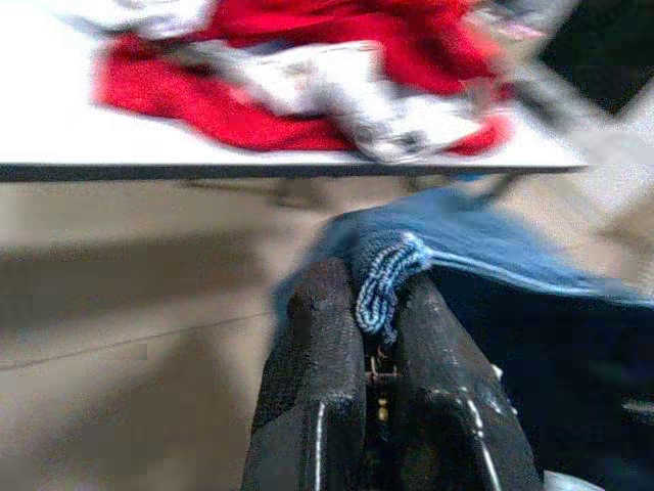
**Range to the waistband hem at pixel (382, 285)? I need it in centimetres.**
Around 7.2 centimeters.

**Estimate depth: the point at (19, 164). I need it in centimetres.**
Around 24.7 centimeters.

**what is distance of the point at (93, 175) to the camera
I need it in centimetres.**
Around 27.4 centimeters.

**Say the depth of the point at (19, 84). I need it in centimetres.**
Around 28.9 centimeters.

**Ranking the point at (439, 159) and the point at (383, 274) by distance from the camera, which comes out farther?**
The point at (439, 159).

